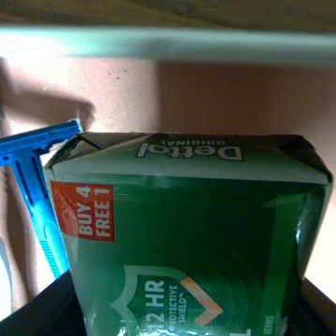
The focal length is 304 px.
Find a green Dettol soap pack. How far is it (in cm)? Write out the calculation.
Position in the image: (187, 234)
Edge pixels: (62, 234), (316, 234)
Size in the image = 316 - 62 = 254 px
Actual size ~ 5.0 cm
Depth = focal length * actual size / size in the image = 304 * 5.0 / 254 = 6.0 cm
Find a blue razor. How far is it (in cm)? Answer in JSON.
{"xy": [29, 177], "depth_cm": 10.1}
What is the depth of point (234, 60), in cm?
10.5
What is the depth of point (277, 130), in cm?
11.2
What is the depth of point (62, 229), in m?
0.060
